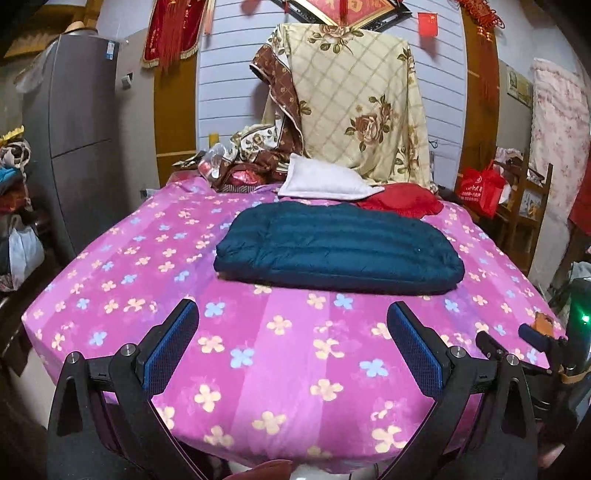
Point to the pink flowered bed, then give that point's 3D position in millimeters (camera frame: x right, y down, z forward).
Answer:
[259,343], at (-52, 160, 328)

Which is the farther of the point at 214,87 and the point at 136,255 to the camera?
the point at 214,87

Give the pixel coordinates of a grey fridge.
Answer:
(74, 122)

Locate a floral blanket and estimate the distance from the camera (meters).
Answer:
(355, 107), 1.025 meters

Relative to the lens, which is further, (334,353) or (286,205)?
(286,205)

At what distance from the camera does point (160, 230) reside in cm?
63.5

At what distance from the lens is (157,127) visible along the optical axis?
121.8 cm

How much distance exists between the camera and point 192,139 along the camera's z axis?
4.129ft

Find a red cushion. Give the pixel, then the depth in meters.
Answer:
(401, 199), 0.820 meters

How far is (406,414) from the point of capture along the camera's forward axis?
0.21m

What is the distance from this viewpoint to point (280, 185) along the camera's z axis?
3.510 ft

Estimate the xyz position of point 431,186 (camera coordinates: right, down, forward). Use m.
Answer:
(0.790, -0.313, 1.097)

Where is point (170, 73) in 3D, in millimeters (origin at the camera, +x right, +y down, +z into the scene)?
(-799, -1100, 1020)

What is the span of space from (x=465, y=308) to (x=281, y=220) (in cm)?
47.8

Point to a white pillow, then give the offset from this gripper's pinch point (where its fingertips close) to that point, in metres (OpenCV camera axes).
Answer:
[325,179], offset (0.139, -0.297, 0.802)

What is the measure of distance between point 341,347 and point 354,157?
3.440 feet

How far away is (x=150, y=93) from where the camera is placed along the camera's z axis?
1.10 meters

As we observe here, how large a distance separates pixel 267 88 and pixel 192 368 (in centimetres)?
138.3

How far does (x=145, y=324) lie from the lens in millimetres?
327

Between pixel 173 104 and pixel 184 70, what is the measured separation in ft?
0.81

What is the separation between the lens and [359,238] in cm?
46.7

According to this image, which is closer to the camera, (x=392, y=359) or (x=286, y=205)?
(x=392, y=359)
